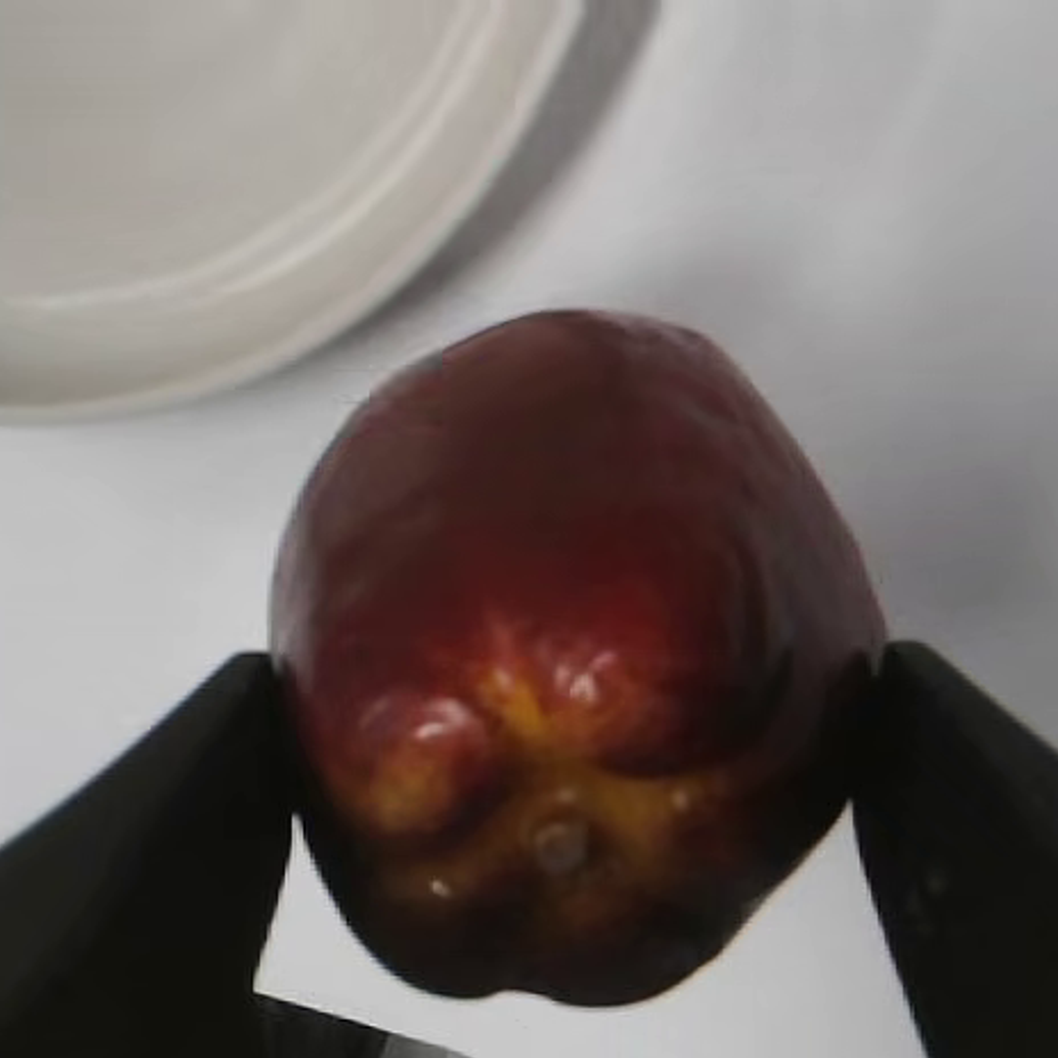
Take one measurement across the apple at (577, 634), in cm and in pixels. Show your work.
True size ≈ 6.7 cm
Edge pixels: (518, 319), (645, 998)
Apparent size = √((645 - 518)² + (998 - 319)²) = 691 px
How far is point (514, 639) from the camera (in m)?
0.088
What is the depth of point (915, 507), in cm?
20.5
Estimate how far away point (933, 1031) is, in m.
0.100
